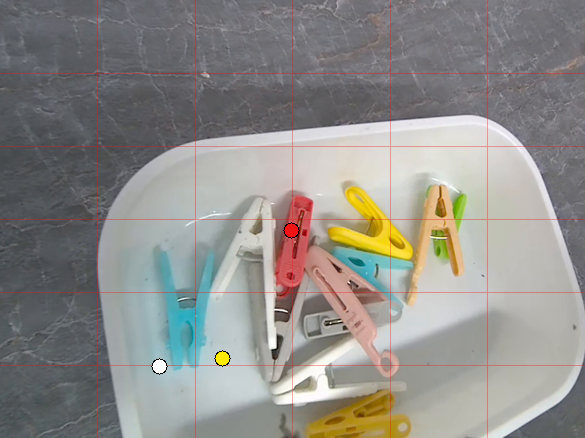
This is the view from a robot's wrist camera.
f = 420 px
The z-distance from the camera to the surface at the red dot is 0.243 metres.
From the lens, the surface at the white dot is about 0.225 metres away.
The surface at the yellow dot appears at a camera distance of 0.233 metres.
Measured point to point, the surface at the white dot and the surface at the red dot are 0.091 metres apart.
